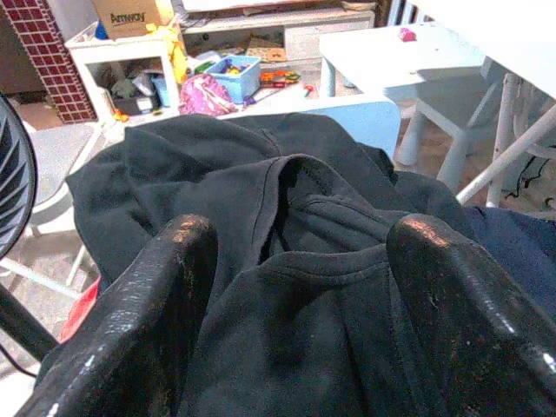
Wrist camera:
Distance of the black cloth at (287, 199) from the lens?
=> 25.0 centimeters
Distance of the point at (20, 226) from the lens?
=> 35.2 centimeters
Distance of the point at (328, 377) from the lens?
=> 15.4 centimeters
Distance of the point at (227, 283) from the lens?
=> 19.1 centimeters
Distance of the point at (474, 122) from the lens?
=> 87.8 centimeters
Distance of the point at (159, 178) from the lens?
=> 28.3 centimeters
